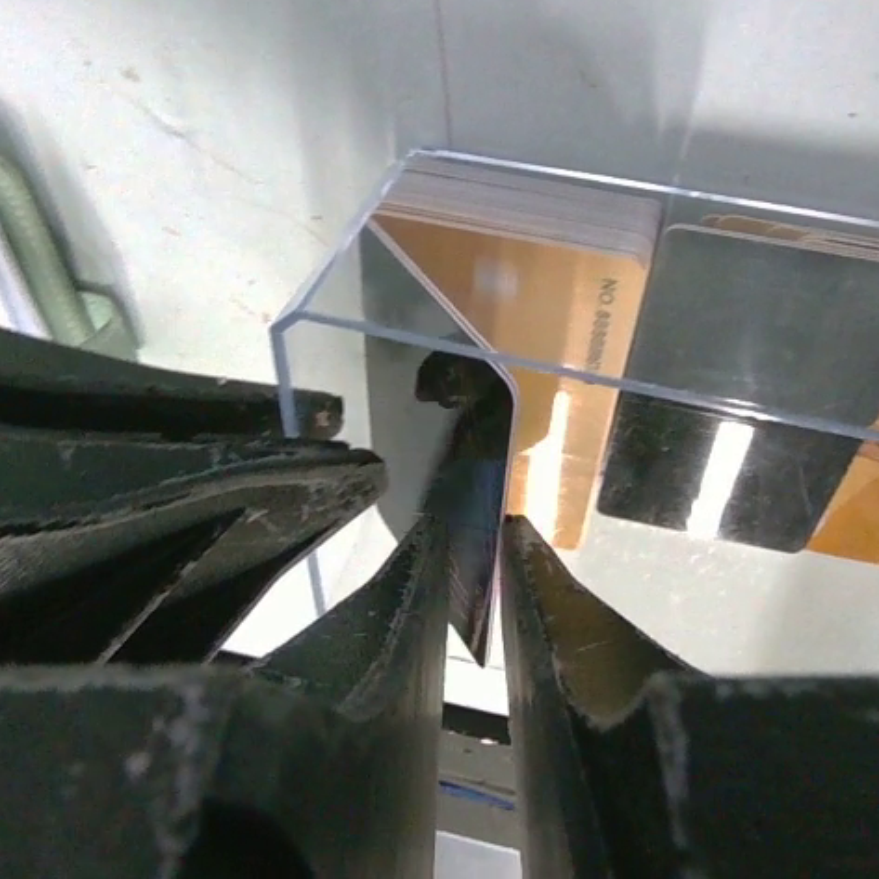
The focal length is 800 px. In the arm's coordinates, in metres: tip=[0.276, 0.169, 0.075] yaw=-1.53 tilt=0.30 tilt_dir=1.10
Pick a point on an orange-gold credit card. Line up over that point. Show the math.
Orange-gold credit card: pixel (547, 298)
Spot straight below the gripper: (492, 473)
Offset right in the image ≈ 0.006 m
Offset up in the image ≈ 0.030 m
Image right, in the arm's axes = (cos(yaw), sin(yaw)) = (cos(-1.53), sin(-1.53)) = (0.041, -0.999)
Image up, in the arm's axes = (-sin(yaw), cos(yaw)) = (0.999, 0.041)
Move = offset right · image right + offset up · image up = 0.006 · (0.041, -0.999) + 0.030 · (0.999, 0.041) = (0.030, -0.005) m
Target = tip + move = (0.276, 0.169) + (0.030, -0.005) = (0.306, 0.164) m
Distance to move = √(0.030² + (-0.005)²) = 0.030 m
Lined up before the move (within 0.02 m)? 0.030 ≥ 0.02, so no
